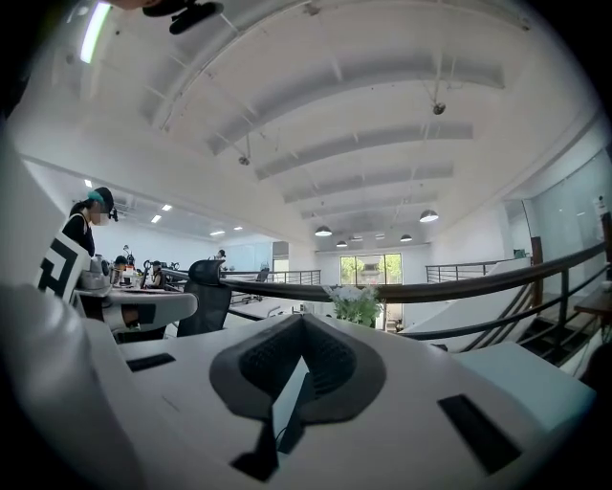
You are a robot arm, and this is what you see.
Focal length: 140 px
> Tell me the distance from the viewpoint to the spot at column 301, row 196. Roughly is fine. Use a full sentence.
The z-distance from the camera to the spot at column 301, row 196 is 5.2 m.
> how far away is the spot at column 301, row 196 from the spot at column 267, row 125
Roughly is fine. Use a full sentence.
The distance of the spot at column 267, row 125 from the spot at column 301, row 196 is about 3.0 m.
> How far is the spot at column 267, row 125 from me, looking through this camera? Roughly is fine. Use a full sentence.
Seen from the camera, the spot at column 267, row 125 lies at a depth of 2.3 m.
